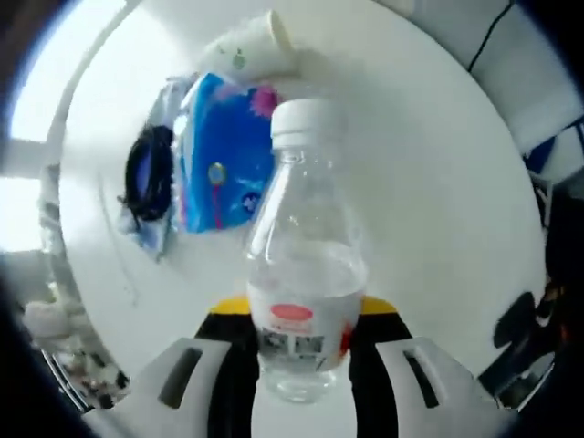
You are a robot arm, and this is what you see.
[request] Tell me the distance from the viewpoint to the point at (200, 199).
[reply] 12.8 centimeters.
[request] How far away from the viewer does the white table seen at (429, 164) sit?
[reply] 14.2 centimeters.
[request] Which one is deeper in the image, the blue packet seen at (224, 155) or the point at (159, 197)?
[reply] The point at (159, 197).
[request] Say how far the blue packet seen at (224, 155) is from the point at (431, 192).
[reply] 18.1 centimeters.
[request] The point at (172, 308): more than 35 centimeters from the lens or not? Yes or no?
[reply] No.
